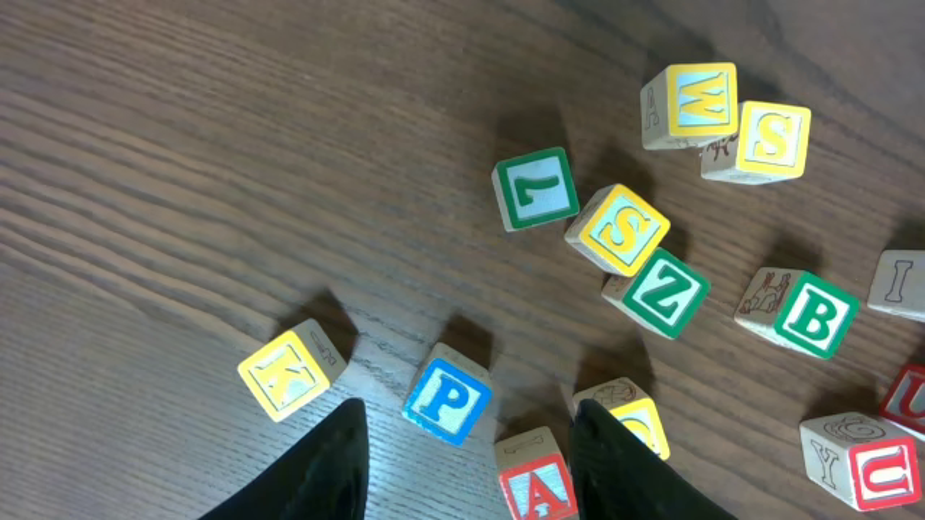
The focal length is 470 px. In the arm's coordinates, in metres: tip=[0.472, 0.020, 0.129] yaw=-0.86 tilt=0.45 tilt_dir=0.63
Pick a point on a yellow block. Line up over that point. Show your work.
Yellow block: pixel (281, 373)
Going straight down, the gripper lands at: (453, 326)
Error right in the picture: about -0.074 m
Error up in the picture: about -0.017 m
Picture right, in the arm's axes = (cos(yaw), sin(yaw)) = (cos(-0.86), sin(-0.86)) = (0.652, -0.758)
Picture up, in the arm's axes = (-sin(yaw), cos(yaw)) = (0.758, 0.652)
Move = error right * picture right + error up * picture up = -0.074 * (0.652, -0.758) + (-0.017) * (0.758, 0.652) = (-0.061, 0.045) m
New position = tip + move = (0.472, 0.020) + (-0.061, 0.045) = (0.411, 0.065) m
Length of the move = sqrt((-0.061)^2 + 0.045^2) = 0.076 m
Lined up before the move (within 0.02 m)? 0.076 >= 0.02, so no
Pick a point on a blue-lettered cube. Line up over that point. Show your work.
Blue-lettered cube: pixel (451, 384)
Going straight down, the gripper lands at: (453, 326)
Error right in the picture: about -0.001 m
Error up in the picture: about -0.021 m
Picture right, in the arm's axes = (cos(yaw), sin(yaw)) = (cos(-0.86), sin(-0.86)) = (0.652, -0.758)
Picture up, in the arm's axes = (-sin(yaw), cos(yaw)) = (0.758, 0.652)
Move = error right * picture right + error up * picture up = -0.001 * (0.652, -0.758) + (-0.021) * (0.758, 0.652) = (-0.017, -0.013) m
New position = tip + move = (0.472, 0.020) + (-0.017, -0.013) = (0.455, 0.007) m
Length of the move = sqrt((-0.017)^2 + (-0.013)^2) = 0.021 m
Lined up before the move (within 0.02 m)? 0.021 >= 0.02, so no
